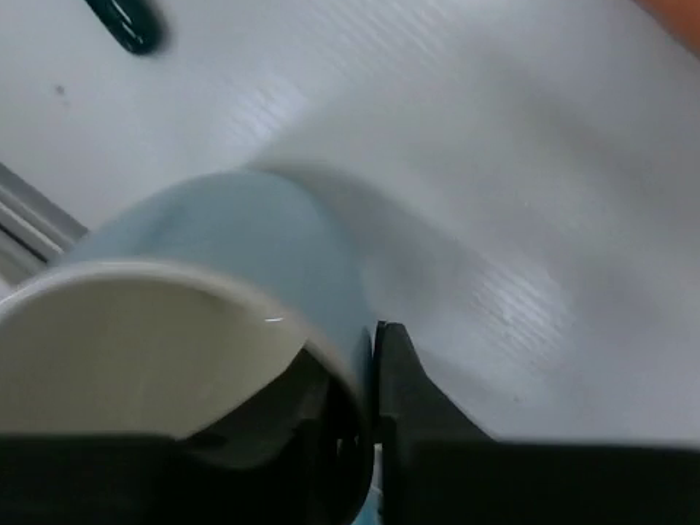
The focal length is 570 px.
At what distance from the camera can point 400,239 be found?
199 mm

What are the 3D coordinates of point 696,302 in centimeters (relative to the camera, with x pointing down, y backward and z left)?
(1.3, -17.7, -11.2)

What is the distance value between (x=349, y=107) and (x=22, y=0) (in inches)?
4.79

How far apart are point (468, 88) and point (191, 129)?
98 mm

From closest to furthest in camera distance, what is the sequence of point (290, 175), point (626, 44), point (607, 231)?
point (626, 44)
point (607, 231)
point (290, 175)

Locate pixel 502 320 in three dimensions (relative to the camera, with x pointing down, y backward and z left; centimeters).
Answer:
(2.0, -20.0, -5.4)

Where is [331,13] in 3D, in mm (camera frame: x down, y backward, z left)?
(-76, -175, 5)

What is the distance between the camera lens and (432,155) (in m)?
0.183

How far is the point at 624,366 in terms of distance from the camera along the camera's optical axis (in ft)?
0.633

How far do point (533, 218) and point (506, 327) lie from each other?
4.2 cm

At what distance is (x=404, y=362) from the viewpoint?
113mm

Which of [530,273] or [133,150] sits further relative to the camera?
[133,150]

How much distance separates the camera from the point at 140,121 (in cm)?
21.0

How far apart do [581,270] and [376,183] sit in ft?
0.241

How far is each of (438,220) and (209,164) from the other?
0.085 meters

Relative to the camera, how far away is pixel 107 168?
0.731ft

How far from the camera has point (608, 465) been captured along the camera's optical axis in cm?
3.2

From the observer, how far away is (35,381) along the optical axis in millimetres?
139

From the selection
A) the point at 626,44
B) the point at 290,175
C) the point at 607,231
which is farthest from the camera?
the point at 290,175

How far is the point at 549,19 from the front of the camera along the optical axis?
0.157m

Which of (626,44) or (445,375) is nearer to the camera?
(626,44)

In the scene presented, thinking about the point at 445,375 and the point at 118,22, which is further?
the point at 445,375

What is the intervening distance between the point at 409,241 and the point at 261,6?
89 millimetres
